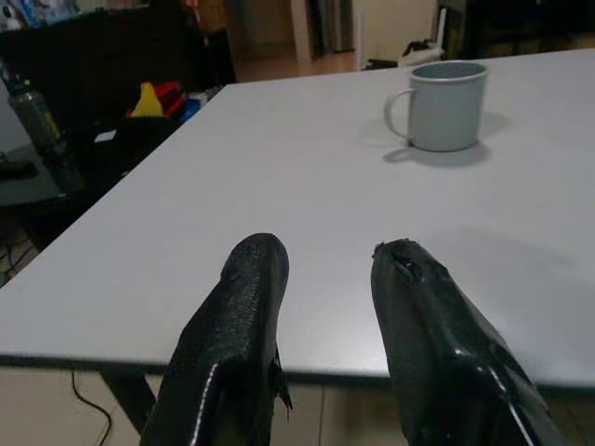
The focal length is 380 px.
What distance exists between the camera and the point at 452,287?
0.229 ft

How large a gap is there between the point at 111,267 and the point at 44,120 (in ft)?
4.178

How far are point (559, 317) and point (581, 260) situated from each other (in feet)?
0.191

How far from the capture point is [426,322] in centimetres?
6.5

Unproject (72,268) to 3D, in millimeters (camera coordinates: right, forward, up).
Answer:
(-203, 337, -40)

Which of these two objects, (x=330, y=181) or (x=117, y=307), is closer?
(x=117, y=307)

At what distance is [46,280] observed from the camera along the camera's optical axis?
0.329 metres

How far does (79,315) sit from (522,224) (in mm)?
350

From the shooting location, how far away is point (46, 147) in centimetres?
134.0

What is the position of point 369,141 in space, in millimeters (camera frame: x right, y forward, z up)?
(86, 467, 101)

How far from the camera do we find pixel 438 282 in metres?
0.070

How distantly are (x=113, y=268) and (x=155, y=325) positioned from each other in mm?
91

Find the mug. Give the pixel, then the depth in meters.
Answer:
(447, 92), 0.389 meters

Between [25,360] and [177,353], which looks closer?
[177,353]

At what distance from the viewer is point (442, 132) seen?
0.412 m

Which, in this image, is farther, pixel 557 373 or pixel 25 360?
pixel 25 360

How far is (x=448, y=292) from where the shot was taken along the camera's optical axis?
0.068 m

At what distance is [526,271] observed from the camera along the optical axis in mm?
255
